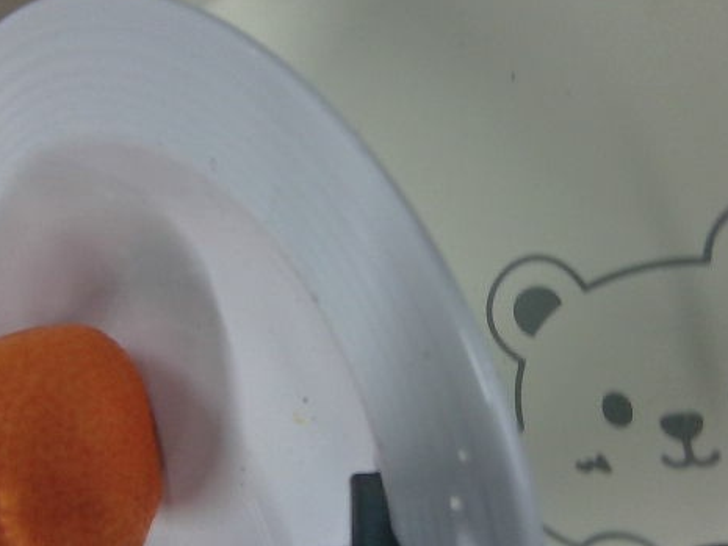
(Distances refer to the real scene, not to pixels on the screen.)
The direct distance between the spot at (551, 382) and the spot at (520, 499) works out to 121 mm.
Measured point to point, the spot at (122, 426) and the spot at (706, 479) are 170 mm apart.
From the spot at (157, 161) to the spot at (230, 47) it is 39 mm.
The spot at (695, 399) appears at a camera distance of 211 mm.
